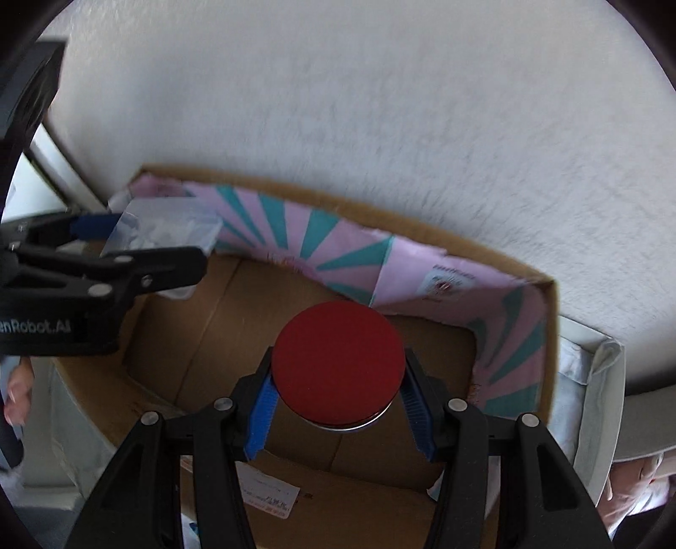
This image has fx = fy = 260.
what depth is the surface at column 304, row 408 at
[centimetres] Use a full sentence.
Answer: The surface at column 304, row 408 lies at roughly 8.5 cm from the camera.
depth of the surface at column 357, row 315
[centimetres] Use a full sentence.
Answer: Looking through the camera, the surface at column 357, row 315 is about 10.3 cm away.
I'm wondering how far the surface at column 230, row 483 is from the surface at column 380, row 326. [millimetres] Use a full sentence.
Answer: distance from the surface at column 380, row 326 to the surface at column 230, row 483 is roughly 76 mm
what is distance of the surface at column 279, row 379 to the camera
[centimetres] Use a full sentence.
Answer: Along the camera's viewing axis, the surface at column 279, row 379 is 9.1 cm out.
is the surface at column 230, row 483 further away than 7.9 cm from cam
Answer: No.
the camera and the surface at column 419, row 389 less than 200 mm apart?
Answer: Yes.
